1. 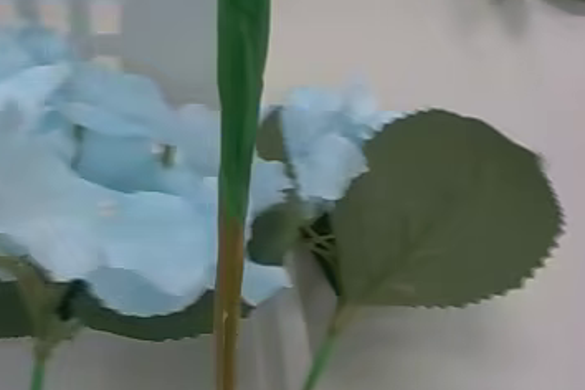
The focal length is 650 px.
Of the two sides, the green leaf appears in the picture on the right.
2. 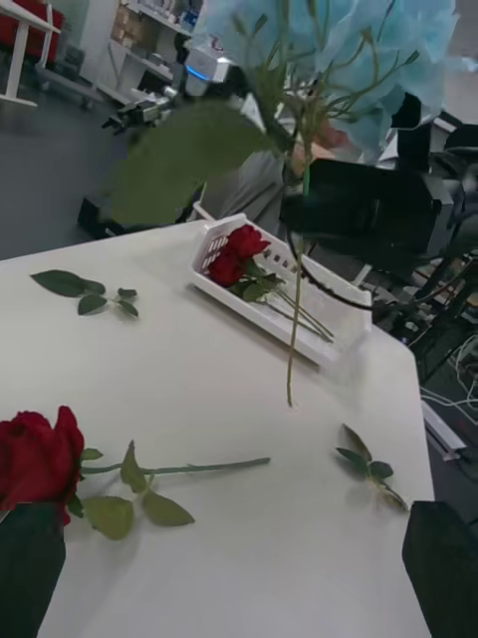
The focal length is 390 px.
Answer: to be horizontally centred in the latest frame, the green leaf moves right.
